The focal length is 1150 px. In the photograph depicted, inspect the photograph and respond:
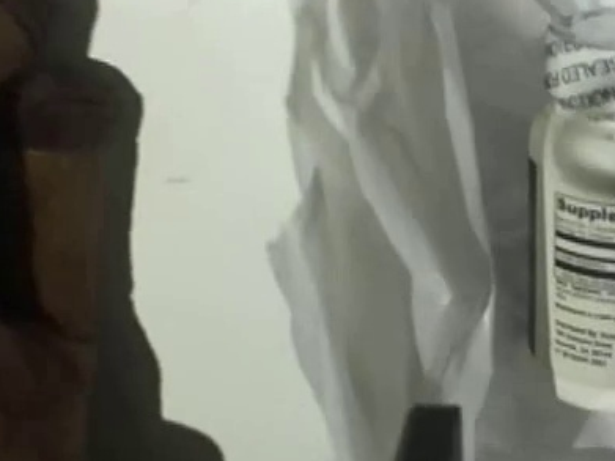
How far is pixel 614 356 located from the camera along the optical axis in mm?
245

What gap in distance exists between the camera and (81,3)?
0.303 metres

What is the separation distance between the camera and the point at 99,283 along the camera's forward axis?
33.1 cm

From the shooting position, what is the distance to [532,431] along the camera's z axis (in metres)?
0.267

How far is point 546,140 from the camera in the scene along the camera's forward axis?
0.787ft

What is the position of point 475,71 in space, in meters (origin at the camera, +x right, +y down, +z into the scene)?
(0.038, -0.036, 0.262)

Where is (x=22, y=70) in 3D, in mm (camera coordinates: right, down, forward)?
(-65, -37, 295)

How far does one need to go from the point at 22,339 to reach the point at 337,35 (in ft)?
0.507

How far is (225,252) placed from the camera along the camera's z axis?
32.5cm

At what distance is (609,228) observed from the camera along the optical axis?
0.768 ft

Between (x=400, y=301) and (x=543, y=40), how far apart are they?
0.264ft

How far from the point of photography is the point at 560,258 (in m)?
0.244

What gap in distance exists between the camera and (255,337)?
0.333 m

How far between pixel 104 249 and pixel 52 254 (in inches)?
0.77

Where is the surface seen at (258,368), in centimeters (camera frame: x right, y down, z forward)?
(-1.3, 4.0, 33.7)

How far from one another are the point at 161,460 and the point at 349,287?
17.1cm

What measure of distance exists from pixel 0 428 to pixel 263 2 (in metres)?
0.122
